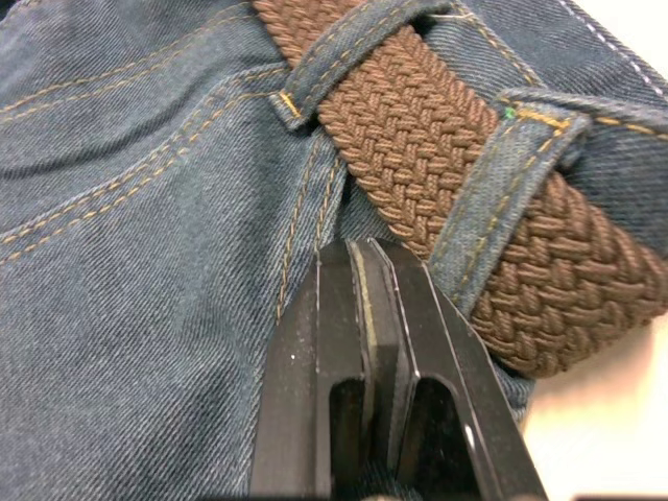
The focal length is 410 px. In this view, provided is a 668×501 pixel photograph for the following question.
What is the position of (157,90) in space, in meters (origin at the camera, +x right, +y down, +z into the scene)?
(-0.055, -0.049, 0.127)

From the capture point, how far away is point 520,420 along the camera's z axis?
0.09 m

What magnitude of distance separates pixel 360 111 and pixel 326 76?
13mm

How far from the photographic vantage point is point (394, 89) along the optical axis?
0.338 feet

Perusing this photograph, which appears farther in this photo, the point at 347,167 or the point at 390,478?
the point at 347,167

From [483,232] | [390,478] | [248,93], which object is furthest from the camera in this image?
[248,93]

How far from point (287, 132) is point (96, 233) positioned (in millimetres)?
55

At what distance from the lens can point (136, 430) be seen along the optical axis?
3.06 inches

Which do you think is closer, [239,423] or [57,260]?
[239,423]

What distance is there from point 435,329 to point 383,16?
0.08m

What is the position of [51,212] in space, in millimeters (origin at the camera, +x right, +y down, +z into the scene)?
(-74, -10, 107)

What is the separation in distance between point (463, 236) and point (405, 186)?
18 millimetres

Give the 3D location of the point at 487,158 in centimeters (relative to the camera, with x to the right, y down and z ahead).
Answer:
(3.3, -2.0, 8.8)

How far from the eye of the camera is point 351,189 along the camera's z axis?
95mm

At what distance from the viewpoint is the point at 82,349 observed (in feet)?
0.30

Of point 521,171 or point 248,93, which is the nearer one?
point 521,171

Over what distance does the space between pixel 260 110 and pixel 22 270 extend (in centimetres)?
7.2

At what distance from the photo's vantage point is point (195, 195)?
103mm

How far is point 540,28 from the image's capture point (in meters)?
0.10

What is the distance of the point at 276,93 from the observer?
0.11m

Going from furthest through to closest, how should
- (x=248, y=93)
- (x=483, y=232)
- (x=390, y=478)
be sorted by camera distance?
(x=248, y=93) → (x=483, y=232) → (x=390, y=478)

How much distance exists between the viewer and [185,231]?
99 millimetres

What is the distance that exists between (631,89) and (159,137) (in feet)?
0.40
